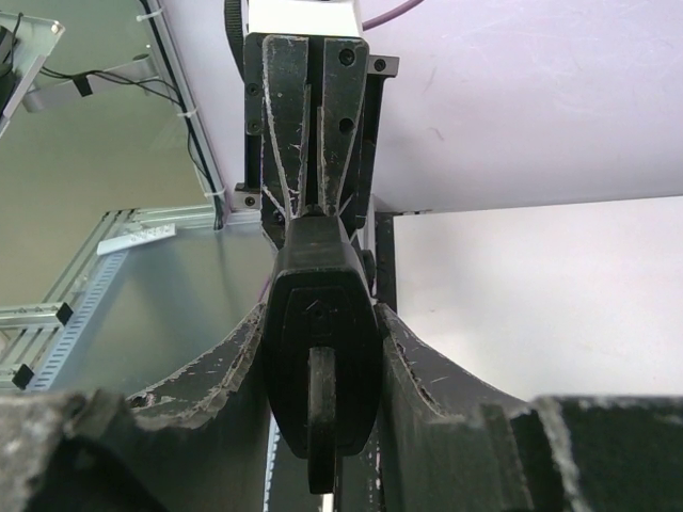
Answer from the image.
true distance the surface at 299,479 to the surface at 548,176 = 67.1 cm
distant one of the surface at 299,479, the surface at 530,261 = The surface at 530,261
camera depth of the surface at 181,310 = 71.4 cm
the surface at 570,126 depth from viewpoint = 78.0 cm
estimated depth of the surface at 606,157 = 81.4 cm
range to the surface at 548,176 = 84.4 cm
